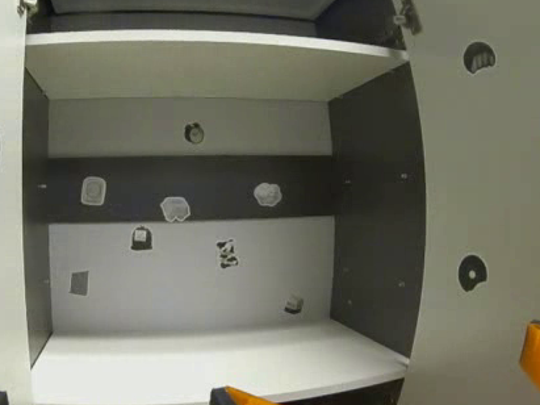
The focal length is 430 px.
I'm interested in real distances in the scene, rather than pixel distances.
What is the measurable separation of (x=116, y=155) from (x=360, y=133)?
40.2 cm

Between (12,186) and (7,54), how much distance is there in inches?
5.61

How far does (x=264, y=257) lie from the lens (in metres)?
0.728

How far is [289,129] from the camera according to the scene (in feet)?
2.458

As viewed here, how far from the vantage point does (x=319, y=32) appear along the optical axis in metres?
0.756

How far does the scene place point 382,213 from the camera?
0.622m

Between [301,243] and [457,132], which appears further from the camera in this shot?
[301,243]

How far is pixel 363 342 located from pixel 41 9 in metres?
0.730

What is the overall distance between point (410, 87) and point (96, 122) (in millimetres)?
487

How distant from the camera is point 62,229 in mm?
602

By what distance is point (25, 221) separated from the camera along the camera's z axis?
435 millimetres

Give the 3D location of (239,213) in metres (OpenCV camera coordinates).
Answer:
(-0.050, 0.021, 0.711)

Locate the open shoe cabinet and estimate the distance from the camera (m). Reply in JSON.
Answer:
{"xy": [189, 364], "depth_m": 0.517}

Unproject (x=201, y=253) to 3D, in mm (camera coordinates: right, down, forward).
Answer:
(-111, 95, 687)

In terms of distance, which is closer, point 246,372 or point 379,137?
point 246,372

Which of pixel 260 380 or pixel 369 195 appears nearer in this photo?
pixel 260 380

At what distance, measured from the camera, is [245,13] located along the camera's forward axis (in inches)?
28.24

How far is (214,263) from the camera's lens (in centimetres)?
69.6
